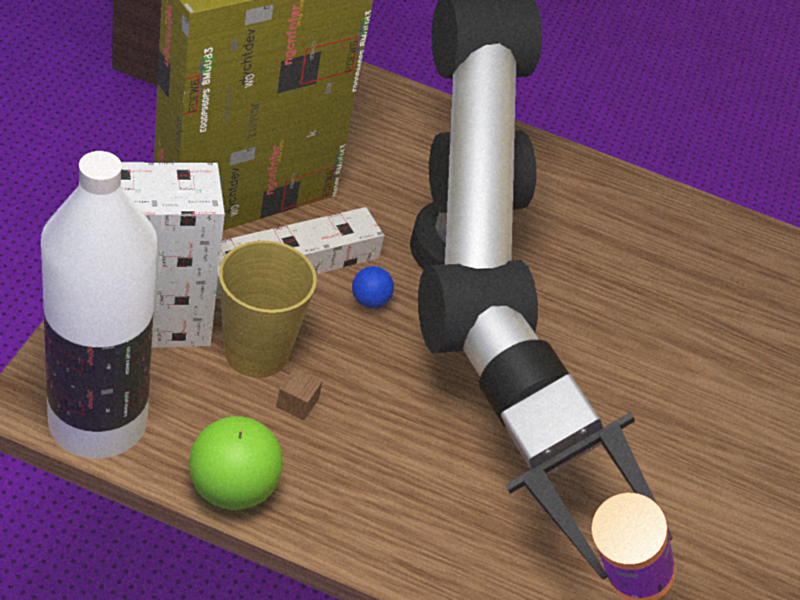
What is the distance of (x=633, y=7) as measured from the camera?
3.13 metres

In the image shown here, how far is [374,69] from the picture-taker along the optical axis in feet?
5.22

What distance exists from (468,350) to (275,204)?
33.6 centimetres

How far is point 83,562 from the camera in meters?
1.90

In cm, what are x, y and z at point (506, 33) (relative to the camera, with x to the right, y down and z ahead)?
(10.2, -25.5, 124.8)

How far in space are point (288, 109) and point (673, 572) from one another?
22.71 inches

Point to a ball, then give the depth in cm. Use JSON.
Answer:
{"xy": [373, 287], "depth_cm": 129.8}

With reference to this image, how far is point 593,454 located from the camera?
1.25 metres

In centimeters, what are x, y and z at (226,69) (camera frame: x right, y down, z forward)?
(-16.0, -21.2, 119.9)

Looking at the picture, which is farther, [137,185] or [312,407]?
[312,407]

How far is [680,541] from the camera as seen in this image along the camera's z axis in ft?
3.95

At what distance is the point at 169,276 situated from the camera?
1175 mm

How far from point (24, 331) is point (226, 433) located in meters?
1.16

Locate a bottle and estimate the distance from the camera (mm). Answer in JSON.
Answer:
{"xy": [98, 313], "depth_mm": 1010}

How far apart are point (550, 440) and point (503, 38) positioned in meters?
0.41

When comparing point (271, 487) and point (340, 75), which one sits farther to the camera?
point (340, 75)

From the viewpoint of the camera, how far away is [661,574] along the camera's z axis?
1003 mm

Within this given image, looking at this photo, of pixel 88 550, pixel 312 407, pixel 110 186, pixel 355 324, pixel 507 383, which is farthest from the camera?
pixel 88 550

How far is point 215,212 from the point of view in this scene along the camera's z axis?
1.13 metres
